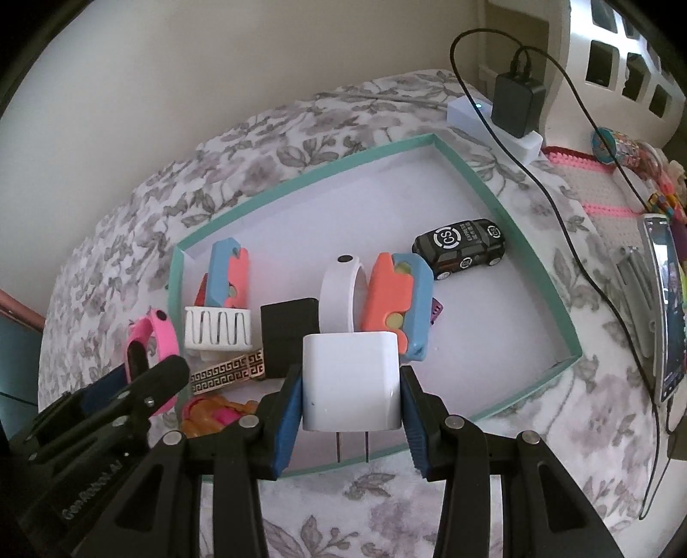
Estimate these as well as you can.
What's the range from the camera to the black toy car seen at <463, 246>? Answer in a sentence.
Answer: The black toy car seen at <463, 246> sits 0.161 m from the camera.
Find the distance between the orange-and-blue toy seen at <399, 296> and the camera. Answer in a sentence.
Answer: Relative to the camera, the orange-and-blue toy seen at <399, 296> sits at a depth of 0.157 m.
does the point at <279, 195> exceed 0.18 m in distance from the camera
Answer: yes
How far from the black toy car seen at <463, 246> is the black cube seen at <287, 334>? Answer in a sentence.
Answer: The vector from the black cube seen at <287, 334> to the black toy car seen at <463, 246> has a length of 0.128 m.
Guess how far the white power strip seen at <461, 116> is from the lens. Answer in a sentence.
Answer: Along the camera's viewing axis, the white power strip seen at <461, 116> is 0.227 m out.
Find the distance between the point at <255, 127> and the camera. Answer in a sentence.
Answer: The depth of the point at <255, 127> is 0.342 m.
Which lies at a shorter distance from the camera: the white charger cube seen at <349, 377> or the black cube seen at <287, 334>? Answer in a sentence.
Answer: In the comparison between the white charger cube seen at <349, 377> and the black cube seen at <287, 334>, the closer to the camera is the white charger cube.
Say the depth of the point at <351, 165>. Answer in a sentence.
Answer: The point at <351, 165> sits 0.223 m from the camera.
